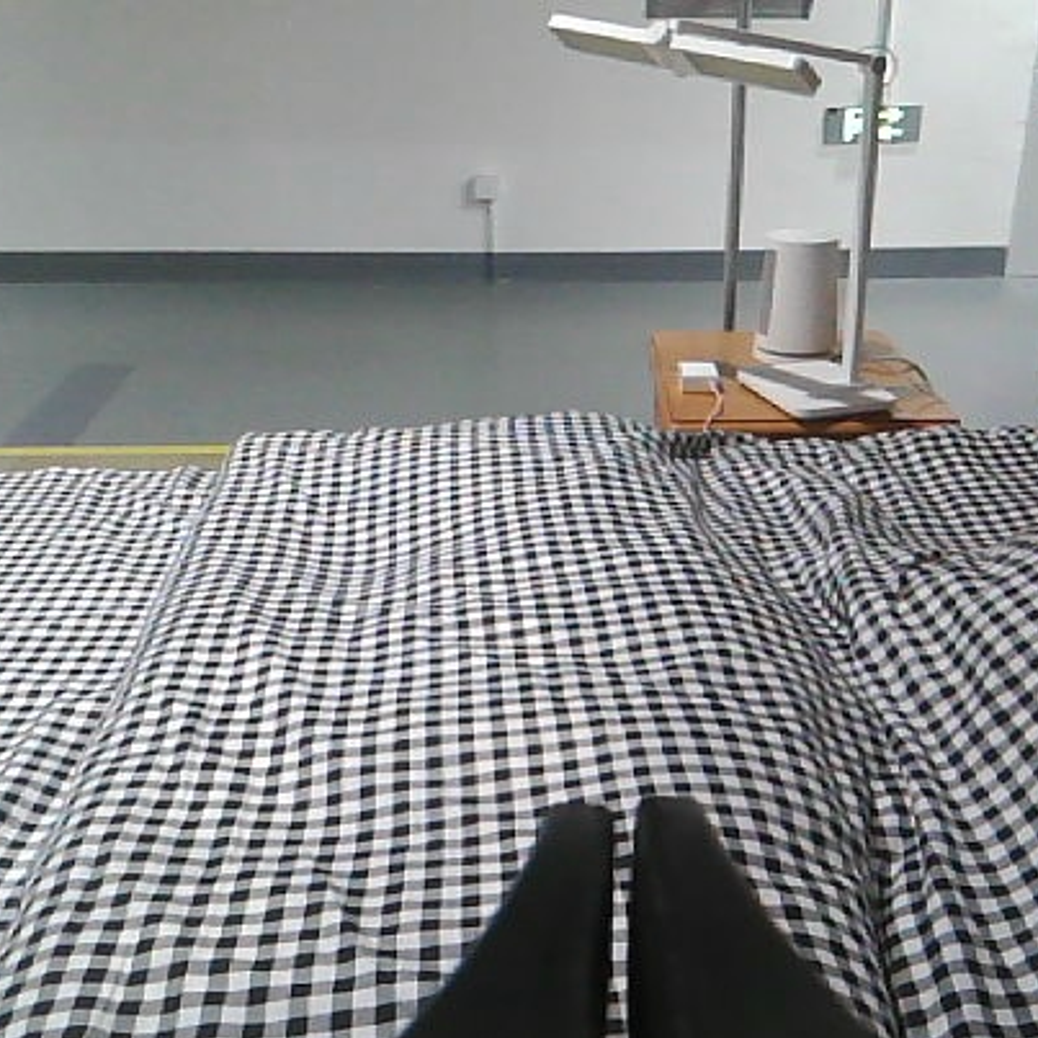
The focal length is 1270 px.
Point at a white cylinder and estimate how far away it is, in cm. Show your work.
Pixel: (802, 264)
Opposite edges: (795, 355), (802, 234)
Apparent size = sqrt((802 - 795)^2 + (355 - 234)^2) = 121 px
Actual size: about 17.7 cm
Distance from the camera = focal length * actual size / apparent size = 1270 * 17.7 / 121 = 185.8 cm
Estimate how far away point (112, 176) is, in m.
4.422
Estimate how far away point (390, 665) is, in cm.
93.5
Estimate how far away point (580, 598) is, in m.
1.016
